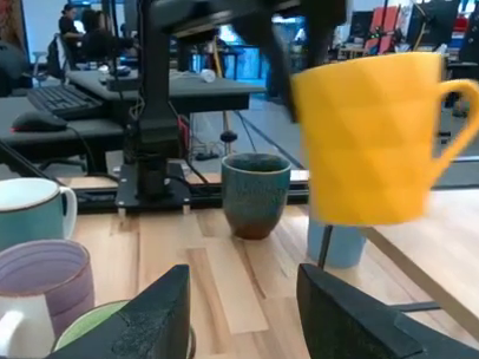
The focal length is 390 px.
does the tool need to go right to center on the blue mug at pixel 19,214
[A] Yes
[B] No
B

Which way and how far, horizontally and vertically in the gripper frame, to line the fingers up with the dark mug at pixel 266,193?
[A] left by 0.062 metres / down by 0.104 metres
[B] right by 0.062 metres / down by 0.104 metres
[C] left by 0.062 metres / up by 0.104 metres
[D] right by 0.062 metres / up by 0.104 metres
B

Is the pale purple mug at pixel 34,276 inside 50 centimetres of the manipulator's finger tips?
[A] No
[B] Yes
B

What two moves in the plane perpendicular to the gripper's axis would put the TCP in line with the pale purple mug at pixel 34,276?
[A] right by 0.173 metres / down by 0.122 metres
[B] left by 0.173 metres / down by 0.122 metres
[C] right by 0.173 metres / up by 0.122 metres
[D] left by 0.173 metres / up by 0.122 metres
B

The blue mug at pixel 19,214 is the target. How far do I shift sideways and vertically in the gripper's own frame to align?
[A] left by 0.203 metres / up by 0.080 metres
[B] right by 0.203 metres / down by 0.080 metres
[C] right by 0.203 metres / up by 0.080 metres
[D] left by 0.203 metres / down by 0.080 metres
D

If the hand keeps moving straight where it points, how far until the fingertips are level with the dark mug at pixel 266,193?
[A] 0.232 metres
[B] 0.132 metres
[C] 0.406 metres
C

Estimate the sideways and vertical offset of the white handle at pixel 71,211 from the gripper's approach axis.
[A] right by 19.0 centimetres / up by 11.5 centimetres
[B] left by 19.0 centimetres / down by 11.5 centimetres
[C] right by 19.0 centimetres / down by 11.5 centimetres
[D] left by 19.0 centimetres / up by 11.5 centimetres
B

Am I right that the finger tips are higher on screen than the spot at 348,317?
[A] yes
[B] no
A

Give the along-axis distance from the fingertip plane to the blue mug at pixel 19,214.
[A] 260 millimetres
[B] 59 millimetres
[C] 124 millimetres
A

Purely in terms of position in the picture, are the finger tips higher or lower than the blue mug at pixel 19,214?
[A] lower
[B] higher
A

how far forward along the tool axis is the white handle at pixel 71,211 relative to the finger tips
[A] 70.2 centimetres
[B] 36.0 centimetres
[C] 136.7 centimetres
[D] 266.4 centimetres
B

